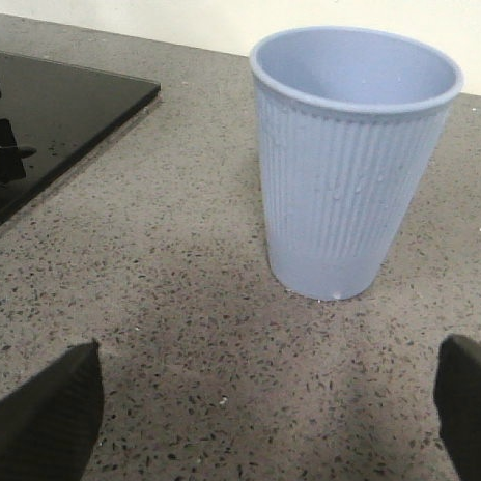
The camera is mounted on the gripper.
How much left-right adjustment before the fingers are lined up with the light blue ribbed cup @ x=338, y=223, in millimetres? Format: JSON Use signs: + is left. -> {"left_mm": -26}
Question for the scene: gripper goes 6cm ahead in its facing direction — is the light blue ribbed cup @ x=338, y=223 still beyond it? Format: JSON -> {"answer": true}
